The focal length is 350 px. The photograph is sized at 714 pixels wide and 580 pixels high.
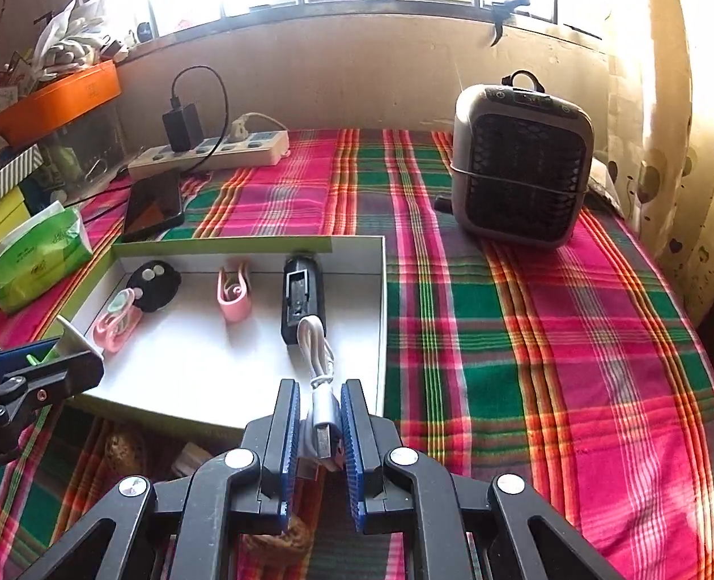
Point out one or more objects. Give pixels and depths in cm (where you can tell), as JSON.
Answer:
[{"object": "folded white USB cable", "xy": [318, 365]}, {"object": "pink clip", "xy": [234, 287], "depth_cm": 24.0}]

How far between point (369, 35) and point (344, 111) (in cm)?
14.1

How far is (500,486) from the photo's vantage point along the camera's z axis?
66 mm

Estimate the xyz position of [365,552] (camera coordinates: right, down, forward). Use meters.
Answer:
(0.008, 0.123, 0.130)

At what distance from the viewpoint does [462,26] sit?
412 mm

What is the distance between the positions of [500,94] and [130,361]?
13.12 inches

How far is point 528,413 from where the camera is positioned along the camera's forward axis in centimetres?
17.9

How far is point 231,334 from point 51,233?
0.866ft

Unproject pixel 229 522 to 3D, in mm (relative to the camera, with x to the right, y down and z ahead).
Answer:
(-26, 50, 59)

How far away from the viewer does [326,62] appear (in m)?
0.48

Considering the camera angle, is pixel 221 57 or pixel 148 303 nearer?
pixel 148 303

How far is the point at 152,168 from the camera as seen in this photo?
0.44 m

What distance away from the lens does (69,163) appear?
1.345 ft

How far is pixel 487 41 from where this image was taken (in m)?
0.42

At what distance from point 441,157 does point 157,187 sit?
1.240 feet

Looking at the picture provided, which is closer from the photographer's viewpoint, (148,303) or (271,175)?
(148,303)

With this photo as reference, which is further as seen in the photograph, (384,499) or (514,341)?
(514,341)

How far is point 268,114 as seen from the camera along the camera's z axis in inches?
21.11
